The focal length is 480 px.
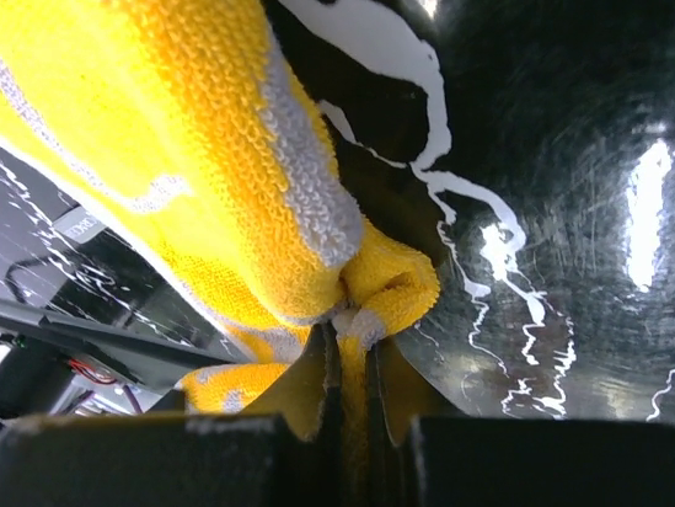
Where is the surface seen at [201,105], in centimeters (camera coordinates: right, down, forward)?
(-2.1, -2.3, 7.7)

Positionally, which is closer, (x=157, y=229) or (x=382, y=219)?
(x=382, y=219)

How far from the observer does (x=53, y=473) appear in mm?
32

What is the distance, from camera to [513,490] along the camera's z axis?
0.030m

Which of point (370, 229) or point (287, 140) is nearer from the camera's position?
point (287, 140)

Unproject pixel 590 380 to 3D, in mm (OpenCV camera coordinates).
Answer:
(76, 38, 139)

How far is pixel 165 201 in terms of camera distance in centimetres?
12.6

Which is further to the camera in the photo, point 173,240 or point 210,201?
point 173,240

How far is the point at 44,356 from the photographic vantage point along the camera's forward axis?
0.464 meters

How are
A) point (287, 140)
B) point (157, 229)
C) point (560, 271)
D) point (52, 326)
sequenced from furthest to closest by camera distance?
point (52, 326)
point (157, 229)
point (560, 271)
point (287, 140)

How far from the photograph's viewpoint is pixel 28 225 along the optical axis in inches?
8.92

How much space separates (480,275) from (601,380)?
56 mm

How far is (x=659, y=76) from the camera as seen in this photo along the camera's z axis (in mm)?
63

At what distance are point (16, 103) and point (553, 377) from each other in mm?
164

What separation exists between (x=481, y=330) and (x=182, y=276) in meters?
0.091

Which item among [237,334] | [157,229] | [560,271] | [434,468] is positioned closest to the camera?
[434,468]

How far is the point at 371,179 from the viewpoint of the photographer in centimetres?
10.5

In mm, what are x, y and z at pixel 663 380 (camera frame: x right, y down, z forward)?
(87, 34, 123)

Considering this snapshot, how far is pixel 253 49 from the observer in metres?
0.074

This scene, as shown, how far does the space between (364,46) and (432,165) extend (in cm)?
2.7

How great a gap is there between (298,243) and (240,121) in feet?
0.085

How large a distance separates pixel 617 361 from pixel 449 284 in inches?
1.96

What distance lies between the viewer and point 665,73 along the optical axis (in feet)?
0.206
